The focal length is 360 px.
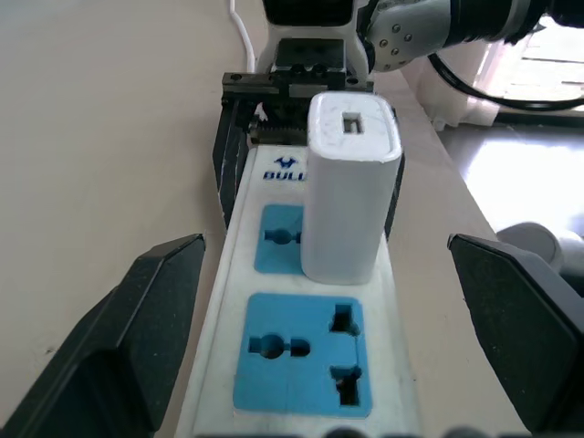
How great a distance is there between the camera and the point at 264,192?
16.3 cm

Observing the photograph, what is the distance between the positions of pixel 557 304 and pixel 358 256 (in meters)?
0.060

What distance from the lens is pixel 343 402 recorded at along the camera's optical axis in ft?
0.337

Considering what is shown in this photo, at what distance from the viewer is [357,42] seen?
194 millimetres

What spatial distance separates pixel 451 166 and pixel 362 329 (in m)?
0.181

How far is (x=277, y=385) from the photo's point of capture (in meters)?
0.101

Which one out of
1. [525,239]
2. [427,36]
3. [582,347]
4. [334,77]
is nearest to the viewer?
[582,347]

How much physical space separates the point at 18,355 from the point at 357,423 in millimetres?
135

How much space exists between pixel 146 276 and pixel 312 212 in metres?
0.055

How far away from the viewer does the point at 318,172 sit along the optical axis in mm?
103

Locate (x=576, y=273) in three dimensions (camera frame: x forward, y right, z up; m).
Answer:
(0.319, 0.256, -0.048)

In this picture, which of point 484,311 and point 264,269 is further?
point 264,269

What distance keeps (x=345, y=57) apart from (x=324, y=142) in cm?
10.1

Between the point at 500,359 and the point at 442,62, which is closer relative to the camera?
the point at 500,359

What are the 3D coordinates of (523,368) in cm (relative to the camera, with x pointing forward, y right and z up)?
(7.1, 4.7, -3.0)

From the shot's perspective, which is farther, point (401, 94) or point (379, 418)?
point (401, 94)

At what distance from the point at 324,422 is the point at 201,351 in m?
0.042

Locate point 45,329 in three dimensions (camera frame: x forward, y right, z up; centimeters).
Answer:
(15.0, -10.4, -4.6)

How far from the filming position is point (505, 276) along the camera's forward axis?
7.7 centimetres

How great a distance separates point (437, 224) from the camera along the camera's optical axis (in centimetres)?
21.0

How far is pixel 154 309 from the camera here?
0.069 m

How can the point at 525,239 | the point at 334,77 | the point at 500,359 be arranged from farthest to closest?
the point at 525,239 → the point at 334,77 → the point at 500,359

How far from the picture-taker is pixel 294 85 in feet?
0.582
